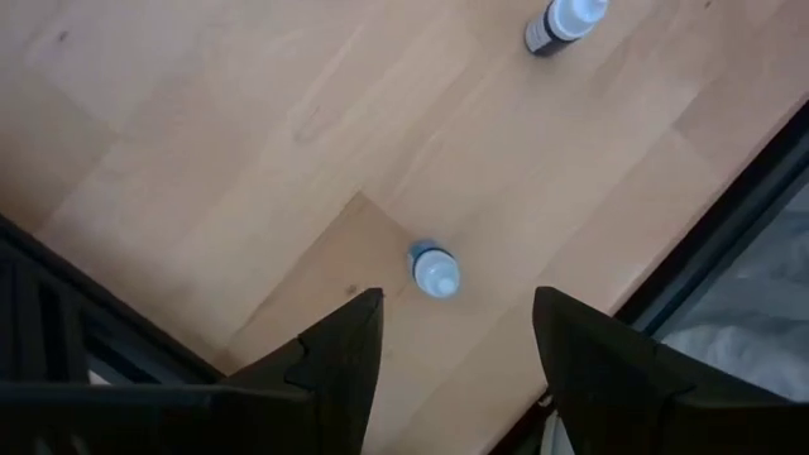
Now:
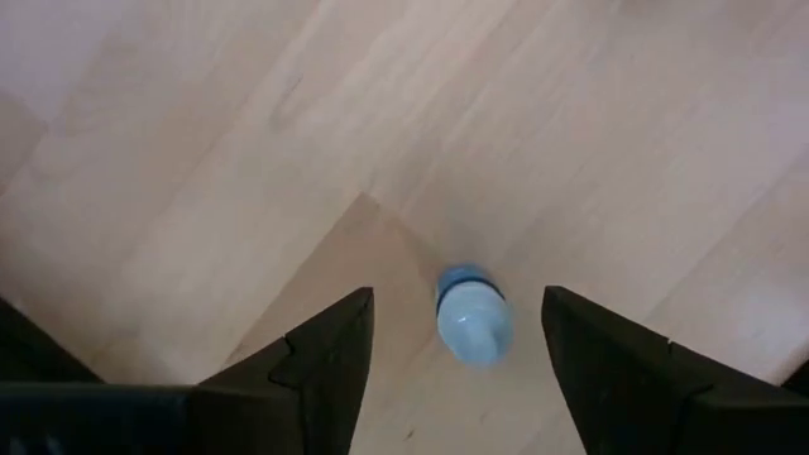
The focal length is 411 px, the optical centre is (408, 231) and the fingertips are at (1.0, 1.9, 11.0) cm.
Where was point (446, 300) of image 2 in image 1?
[419, 262]
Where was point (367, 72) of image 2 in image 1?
[364, 108]
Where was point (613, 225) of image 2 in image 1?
[520, 212]
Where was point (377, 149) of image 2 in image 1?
[369, 162]
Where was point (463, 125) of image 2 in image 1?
[429, 145]
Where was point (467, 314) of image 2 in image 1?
[432, 269]
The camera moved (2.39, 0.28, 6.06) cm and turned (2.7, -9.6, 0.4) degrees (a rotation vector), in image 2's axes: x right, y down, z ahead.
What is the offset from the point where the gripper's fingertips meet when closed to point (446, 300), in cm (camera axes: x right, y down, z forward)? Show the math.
Match in image 1: (419, 262)
Lens distortion: small
Corrected for the turn = (419, 262) rotated by (-2.7, 9.6, -0.4) degrees = (489, 282)
Shift in x = 489 − 446 = 43 px
Pixels from centre = 489 − 408 = 81 px
Depth = (focal length × move right − pixels from centre × move ahead) / shift = (411 × 2.39 − 81 × 6.06) / 43 = (982.29 − 490.86) / 43 = 491.43 / 43 = 11.4 cm
Right of the camera = (x − centre x) × depth / focal length = (446 − 408) × 11.4 / 411 = 1.1 cm
Down from the camera = (y − centre y) × depth / focal length = (300 − 231) × 11.4 / 411 = 1.9 cm
Offset = (right, down, depth) − fingertips = (1.1, 1.9, 11.4) − (1.0, 1.9, 11.0) = (0.1, 0.0, 0.4) cm
Between the fingers? yes
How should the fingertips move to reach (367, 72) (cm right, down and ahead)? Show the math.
Match in image 1: (364, 108)
Lens distortion: small
Corrected for the turn = (364, 108) rotated by (-2.7, 9.6, -0.4) degrees = (432, 129)
Shift in x = 432 − 367 = 65 px
Pixels from centre = 432 − 408 = 24 px
Depth = (focal length × move right − pixels from centre × move ahead) / shift = (411 × 2.39 − 24 × 6.06) / 65 = (982.29 − 145.44) / 65 = 836.85 / 65 = 12.9 cm
Right of the camera = (x − centre x) × depth / focal length = (367 − 408) × 12.9 / 411 = -1.3 cm
Down from the camera = (y − centre y) × depth / focal length = (72 − 231) × 12.9 / 411 = -5.0 cm
Offset = (right, down, depth) − fingertips = (-1.3, -5.0, 12.9) − (1.0, 1.9, 11.0) = (-2.3, -6.9, 1.9) cm
Between the fingers? no
